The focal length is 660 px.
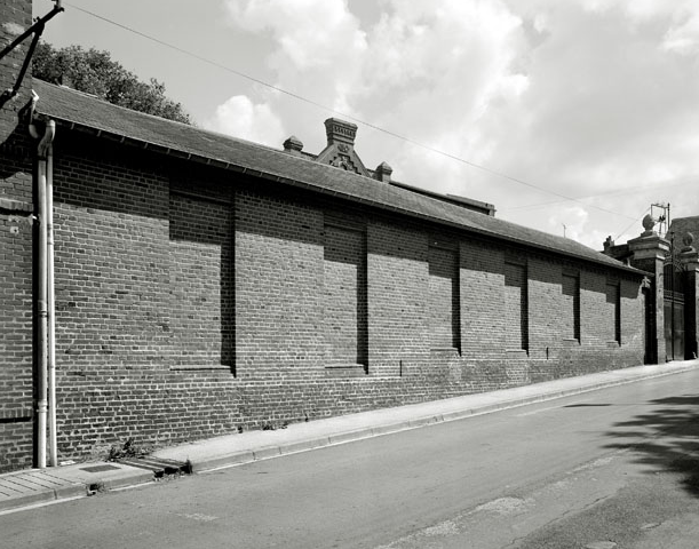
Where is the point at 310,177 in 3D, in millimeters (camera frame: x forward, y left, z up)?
(15608, 901, 2250)

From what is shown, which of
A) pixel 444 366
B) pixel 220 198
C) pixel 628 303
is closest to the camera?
pixel 220 198

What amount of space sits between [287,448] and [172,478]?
218 centimetres

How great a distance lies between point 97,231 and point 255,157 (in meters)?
5.53

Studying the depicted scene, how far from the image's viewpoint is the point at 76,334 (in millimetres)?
9942

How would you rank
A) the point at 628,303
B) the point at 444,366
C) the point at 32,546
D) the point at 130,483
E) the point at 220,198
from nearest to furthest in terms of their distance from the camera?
the point at 32,546 → the point at 130,483 → the point at 220,198 → the point at 444,366 → the point at 628,303

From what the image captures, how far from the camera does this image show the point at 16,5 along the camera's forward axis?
9869mm

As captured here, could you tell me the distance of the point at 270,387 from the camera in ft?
41.4

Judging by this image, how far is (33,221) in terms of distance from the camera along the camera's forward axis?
375 inches

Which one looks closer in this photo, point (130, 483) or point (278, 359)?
point (130, 483)

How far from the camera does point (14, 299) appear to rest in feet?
30.5

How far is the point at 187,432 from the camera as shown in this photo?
11147mm

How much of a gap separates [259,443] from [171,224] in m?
4.04

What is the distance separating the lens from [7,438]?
9.01 m

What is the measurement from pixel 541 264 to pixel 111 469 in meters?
15.8

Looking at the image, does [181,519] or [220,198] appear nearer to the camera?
[181,519]

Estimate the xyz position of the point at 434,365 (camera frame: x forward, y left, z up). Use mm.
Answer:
(16662, -2143, -2301)

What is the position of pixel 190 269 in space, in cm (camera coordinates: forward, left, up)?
(1178, 279, 9)

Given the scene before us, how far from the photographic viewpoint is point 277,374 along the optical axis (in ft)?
41.9

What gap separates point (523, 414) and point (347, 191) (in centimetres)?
639

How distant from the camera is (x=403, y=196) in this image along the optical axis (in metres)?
19.5

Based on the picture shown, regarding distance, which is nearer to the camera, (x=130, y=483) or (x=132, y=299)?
(x=130, y=483)

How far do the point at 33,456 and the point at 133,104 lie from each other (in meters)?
25.8
